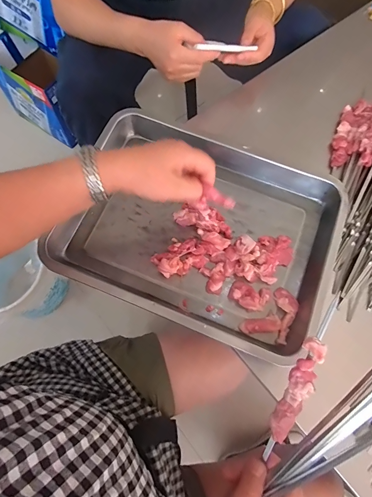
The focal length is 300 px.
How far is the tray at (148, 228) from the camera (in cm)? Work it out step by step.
Edge pixels: (55, 228), (315, 331)
True span ≈ 42.6 cm
Apparent span = √((315 − 55)² + (331 − 228)²) = 280 px
Depth = focal length × true span / apparent span = 300 × 42.6 / 280 = 45.6 cm
